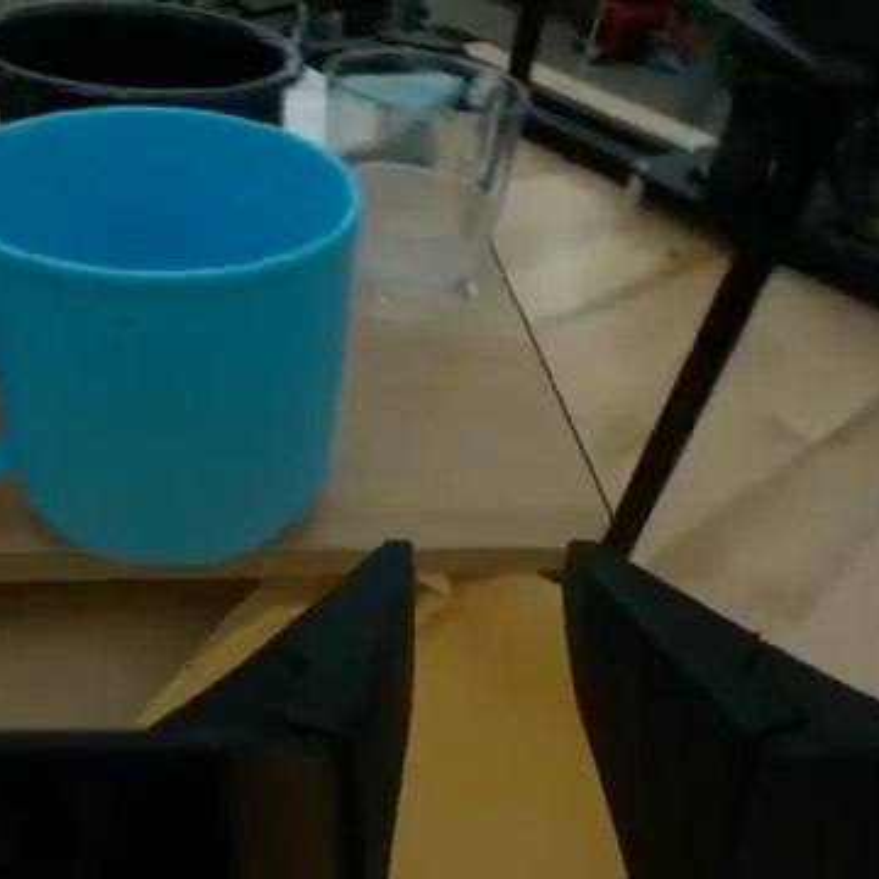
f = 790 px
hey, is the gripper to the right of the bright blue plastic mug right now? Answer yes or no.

Yes.

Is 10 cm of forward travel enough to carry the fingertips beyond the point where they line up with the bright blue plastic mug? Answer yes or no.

Yes.

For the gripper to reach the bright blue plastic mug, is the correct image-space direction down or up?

Up.

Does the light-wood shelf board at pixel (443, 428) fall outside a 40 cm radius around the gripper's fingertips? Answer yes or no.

No.

